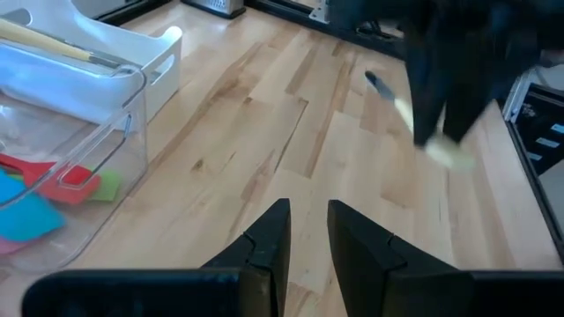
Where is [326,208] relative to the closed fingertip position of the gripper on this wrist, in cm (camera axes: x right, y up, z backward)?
(3.8, -3.4, -21.5)

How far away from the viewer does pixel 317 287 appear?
26.2 cm

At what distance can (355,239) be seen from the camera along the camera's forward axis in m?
0.08

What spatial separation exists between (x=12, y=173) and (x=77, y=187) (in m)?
0.06

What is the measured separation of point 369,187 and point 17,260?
0.35 metres

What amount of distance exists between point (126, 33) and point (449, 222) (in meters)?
0.48

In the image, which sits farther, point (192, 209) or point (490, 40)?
point (192, 209)

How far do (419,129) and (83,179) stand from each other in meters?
0.30

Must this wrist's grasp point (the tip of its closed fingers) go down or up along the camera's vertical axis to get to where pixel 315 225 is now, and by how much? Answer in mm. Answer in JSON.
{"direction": "down", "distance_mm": 50}

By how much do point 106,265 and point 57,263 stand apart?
0.119 ft

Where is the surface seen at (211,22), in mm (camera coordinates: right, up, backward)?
(-149, 281, -575)

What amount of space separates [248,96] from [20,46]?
0.862 ft

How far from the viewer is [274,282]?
62mm

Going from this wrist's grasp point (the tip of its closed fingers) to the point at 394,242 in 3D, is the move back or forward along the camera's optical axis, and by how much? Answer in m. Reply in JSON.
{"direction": "back", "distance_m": 0.038}

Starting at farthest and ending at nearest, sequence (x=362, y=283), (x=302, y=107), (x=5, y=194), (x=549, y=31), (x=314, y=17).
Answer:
(x=314, y=17) → (x=302, y=107) → (x=5, y=194) → (x=549, y=31) → (x=362, y=283)

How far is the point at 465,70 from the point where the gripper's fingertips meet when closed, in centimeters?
14.7

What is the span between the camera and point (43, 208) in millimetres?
246

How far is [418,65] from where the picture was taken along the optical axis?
0.620 ft

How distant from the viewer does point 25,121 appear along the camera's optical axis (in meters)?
0.32

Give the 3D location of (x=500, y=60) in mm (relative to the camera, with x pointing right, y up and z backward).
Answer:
(139, 65, -182)

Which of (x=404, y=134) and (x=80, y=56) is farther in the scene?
(x=404, y=134)

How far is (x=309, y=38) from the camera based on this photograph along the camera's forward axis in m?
0.61

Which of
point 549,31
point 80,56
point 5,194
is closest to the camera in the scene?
point 549,31

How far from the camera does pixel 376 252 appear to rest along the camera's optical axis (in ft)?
0.22

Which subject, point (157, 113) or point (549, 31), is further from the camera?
point (157, 113)

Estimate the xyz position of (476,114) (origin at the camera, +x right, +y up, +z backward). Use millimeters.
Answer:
(140, 34, -206)

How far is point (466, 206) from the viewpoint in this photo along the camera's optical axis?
1.215ft
